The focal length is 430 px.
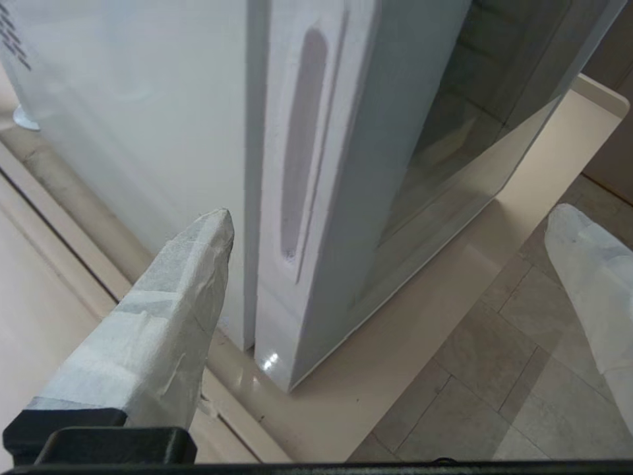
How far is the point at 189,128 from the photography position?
21.9cm

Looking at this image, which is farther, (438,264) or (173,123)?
(438,264)

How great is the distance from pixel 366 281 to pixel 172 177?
0.467 feet

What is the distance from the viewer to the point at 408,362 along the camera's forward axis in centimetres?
39.7

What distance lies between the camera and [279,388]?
0.366 metres

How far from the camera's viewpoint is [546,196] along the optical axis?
0.579 metres

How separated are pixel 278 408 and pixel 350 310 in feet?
0.363

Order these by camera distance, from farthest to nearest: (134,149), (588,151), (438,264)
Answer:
(588,151) → (438,264) → (134,149)

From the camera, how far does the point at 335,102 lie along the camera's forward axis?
13.8 cm

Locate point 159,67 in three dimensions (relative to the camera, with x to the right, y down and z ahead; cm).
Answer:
(-7.3, -8.0, 20.9)

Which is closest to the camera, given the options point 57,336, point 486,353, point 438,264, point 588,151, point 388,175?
point 388,175

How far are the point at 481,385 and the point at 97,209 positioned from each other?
1.285 metres

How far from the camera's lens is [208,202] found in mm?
252

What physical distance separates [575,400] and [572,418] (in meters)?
0.069

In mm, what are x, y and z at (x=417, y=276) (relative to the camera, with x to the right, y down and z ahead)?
(110, 43, 458)

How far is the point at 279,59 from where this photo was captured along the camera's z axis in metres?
0.148

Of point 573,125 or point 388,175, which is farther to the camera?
point 573,125

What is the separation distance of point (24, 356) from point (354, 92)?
0.362 meters

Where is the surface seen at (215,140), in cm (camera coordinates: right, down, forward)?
(-4.6, -4.5, 20.4)

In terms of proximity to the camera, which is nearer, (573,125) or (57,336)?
(57,336)

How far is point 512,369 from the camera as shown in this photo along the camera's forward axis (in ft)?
4.607

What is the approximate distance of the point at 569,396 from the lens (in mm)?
1377

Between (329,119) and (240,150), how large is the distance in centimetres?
6.1
